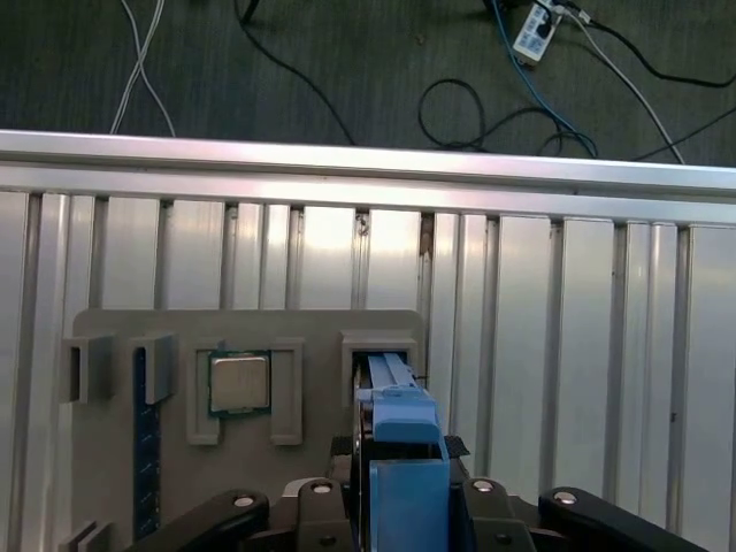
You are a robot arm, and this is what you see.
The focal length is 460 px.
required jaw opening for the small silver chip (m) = 0.032
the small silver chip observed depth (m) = 0.258
